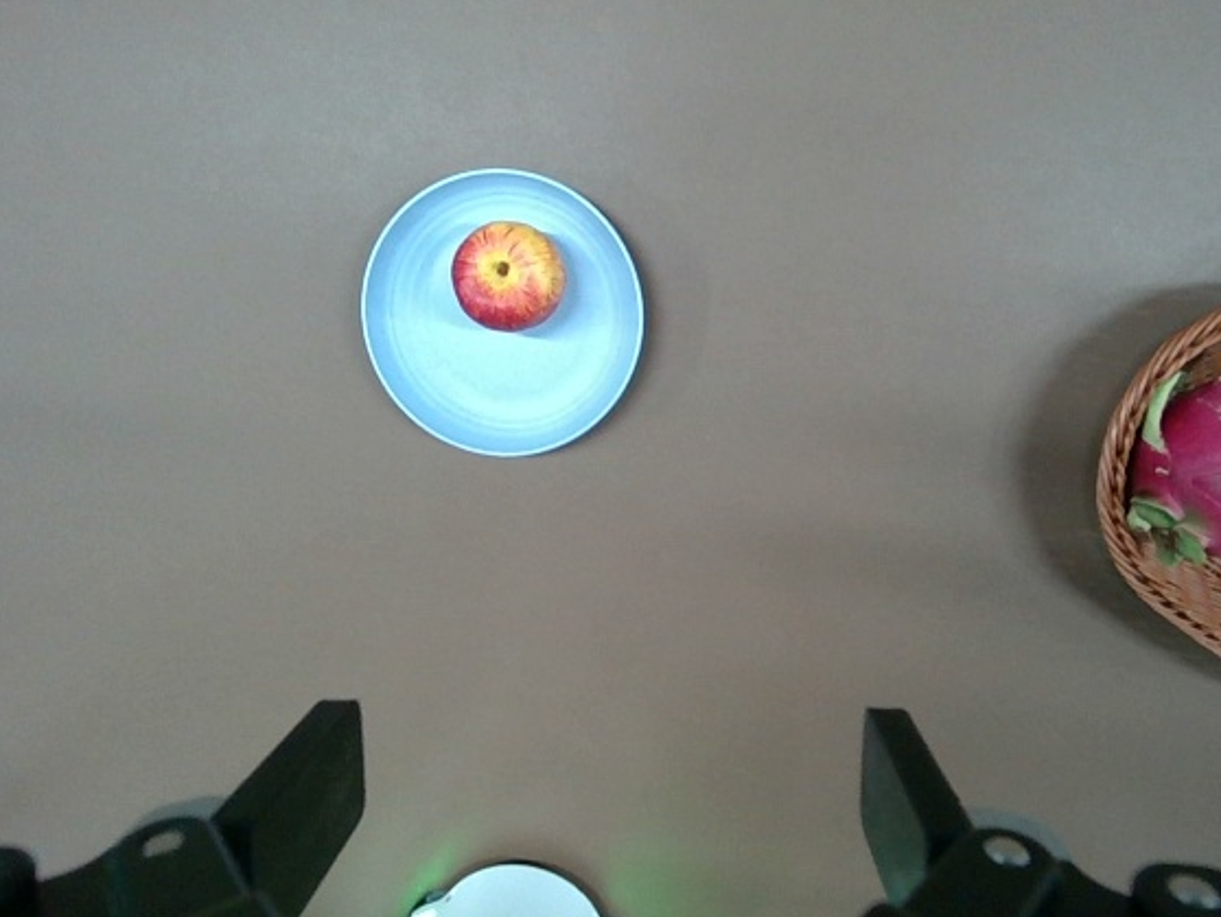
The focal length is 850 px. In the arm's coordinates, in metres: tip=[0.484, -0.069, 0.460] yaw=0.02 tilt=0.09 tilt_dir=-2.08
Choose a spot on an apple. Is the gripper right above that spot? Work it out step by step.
Apple: at (508, 274)
Where the gripper would land: (682, 417)
Gap right in the picture ≈ -0.108 m
Gap up in the picture ≈ 0.102 m
Picture right, in the arm's axes = (cos(yaw), sin(yaw)) = (cos(0.02), sin(0.02)) = (1.000, 0.020)
Picture up, in the arm's axes = (-sin(yaw), cos(yaw)) = (-0.020, 1.000)
Move = gap right × picture right + gap up × picture up = -0.108 × (1.000, 0.020) + 0.102 × (-0.020, 1.000) = (-0.110, 0.100) m
Target = tip + move = (0.484, -0.069) + (-0.110, 0.100) = (0.374, 0.031) m
Length of the move = √((-0.110)² + 0.100²) = 0.149 m
Lined up (within 0.02 m)? 0.149 ≥ 0.02, so no
